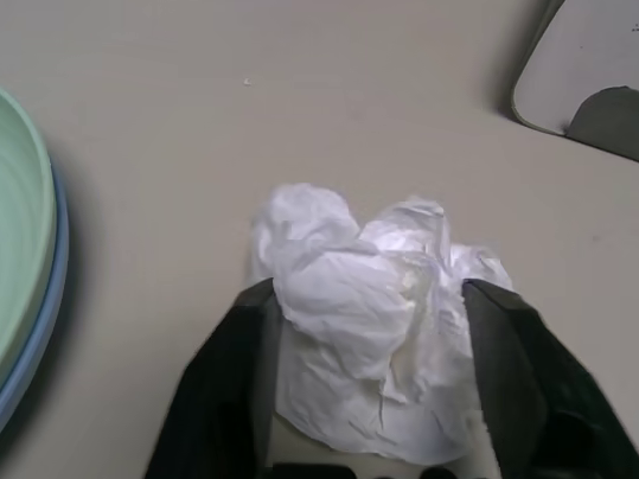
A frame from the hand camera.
What's the z-distance of the crumpled white tissue at <365, 310> from the camera? -> 10.4 centimeters
What is the depth value of pixel <96, 255>? -> 16.3 centimeters
What is the distance between the camera and pixel <507, 218>? -> 16.8 centimeters
